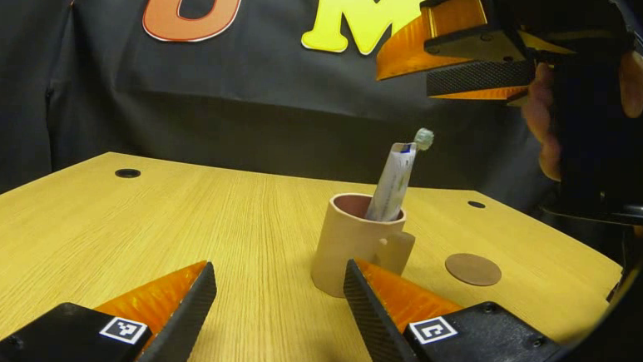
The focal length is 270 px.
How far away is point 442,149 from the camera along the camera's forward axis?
2.207ft

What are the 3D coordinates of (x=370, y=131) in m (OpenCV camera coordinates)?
(0.118, -0.131, 0.610)

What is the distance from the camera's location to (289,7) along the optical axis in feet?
1.606

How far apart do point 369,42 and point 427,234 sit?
478mm

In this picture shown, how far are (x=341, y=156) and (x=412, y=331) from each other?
1.861ft

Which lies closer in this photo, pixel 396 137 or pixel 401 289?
pixel 401 289

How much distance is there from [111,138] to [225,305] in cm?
58.5

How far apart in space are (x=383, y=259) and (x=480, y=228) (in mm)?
392

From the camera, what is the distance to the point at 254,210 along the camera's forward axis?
0.413m

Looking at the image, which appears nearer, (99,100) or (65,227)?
(65,227)

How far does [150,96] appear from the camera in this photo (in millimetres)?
490

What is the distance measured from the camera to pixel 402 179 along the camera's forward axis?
19.5 cm

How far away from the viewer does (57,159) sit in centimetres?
41.2

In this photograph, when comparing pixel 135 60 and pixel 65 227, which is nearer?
pixel 65 227

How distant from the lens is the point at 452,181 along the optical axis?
28.42 inches

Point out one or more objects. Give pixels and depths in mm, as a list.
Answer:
- wooden desktop [105,226]: 249 mm

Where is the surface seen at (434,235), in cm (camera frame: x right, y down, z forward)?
(19.7, 10.8, 42.4)

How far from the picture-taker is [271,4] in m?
0.482
